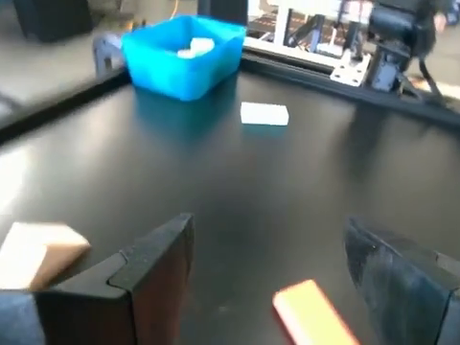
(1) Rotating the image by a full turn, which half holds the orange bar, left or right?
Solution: right
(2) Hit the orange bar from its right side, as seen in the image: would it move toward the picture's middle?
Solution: yes
